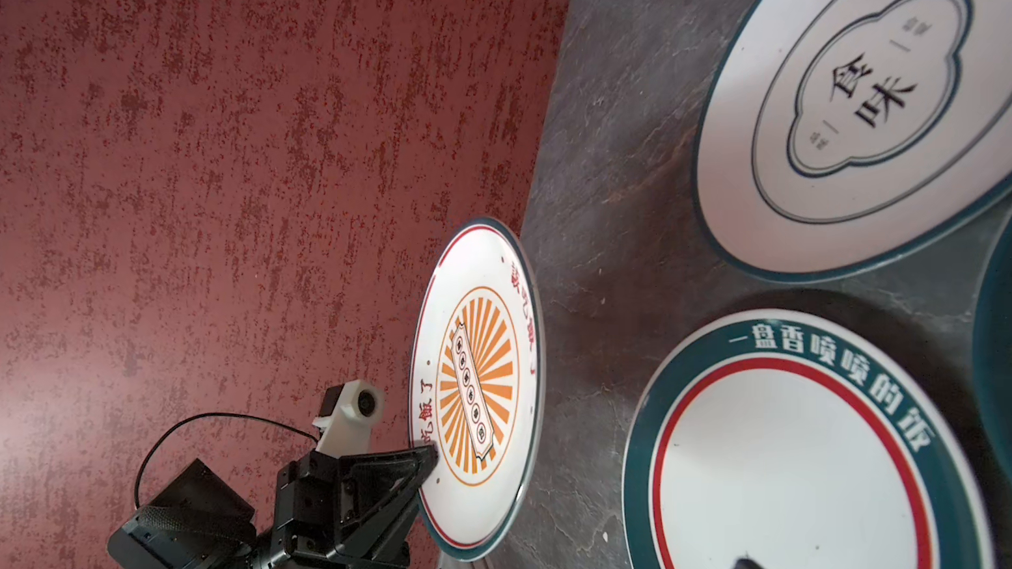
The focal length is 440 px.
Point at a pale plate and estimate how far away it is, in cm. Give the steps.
Location: (794, 460)
Edge pixels: (626, 528), (982, 507)
Apparent span = sqrt((982 - 626)^2 + (528 - 507)^2) = 357 px
True span: about 17.6 cm
Distance = focal length * true span / apparent span = 440 * 17.6 / 357 = 21.7 cm
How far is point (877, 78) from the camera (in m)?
0.198
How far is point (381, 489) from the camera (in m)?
0.322
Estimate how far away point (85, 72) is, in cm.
48.4
